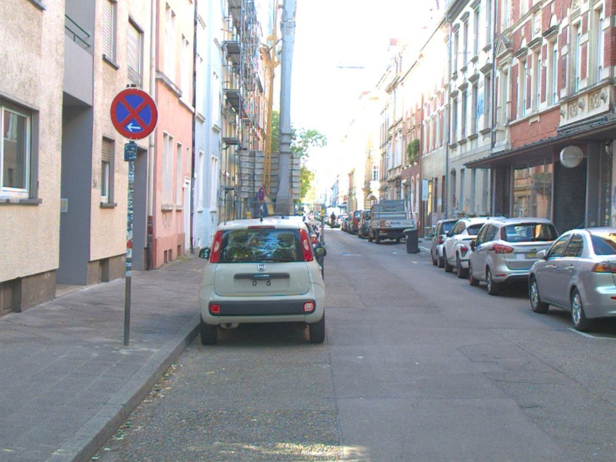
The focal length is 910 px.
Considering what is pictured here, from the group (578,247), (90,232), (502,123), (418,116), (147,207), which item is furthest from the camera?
(418,116)

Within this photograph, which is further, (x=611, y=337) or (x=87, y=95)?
(x=87, y=95)

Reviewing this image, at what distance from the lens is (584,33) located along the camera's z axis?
26000 mm

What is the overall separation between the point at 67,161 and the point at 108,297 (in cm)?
297

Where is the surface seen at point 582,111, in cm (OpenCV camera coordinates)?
(786, -325, 2595)

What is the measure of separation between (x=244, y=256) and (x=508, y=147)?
25644mm

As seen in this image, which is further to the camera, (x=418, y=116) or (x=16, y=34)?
(x=418, y=116)

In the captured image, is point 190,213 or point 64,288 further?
point 190,213

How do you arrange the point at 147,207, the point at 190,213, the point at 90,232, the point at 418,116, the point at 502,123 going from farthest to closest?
the point at 418,116
the point at 502,123
the point at 190,213
the point at 147,207
the point at 90,232

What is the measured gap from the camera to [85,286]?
55.7 feet

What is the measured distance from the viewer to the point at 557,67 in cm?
2909

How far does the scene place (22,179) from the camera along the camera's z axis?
43.9 feet

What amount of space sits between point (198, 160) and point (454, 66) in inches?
814

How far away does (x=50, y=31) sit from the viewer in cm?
1389

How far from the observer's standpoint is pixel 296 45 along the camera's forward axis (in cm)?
4441

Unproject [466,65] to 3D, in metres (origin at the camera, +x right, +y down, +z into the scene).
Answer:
(7.94, -7.87, 45.31)

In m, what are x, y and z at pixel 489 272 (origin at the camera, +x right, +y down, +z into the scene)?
(4.04, 0.87, 20.19)

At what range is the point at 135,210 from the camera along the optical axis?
23.2 m

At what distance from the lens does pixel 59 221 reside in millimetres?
14732

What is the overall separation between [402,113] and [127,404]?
68986 millimetres

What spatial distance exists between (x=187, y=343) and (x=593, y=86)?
1729 centimetres

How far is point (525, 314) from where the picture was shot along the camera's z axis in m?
15.4

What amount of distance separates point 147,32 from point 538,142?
14892 millimetres
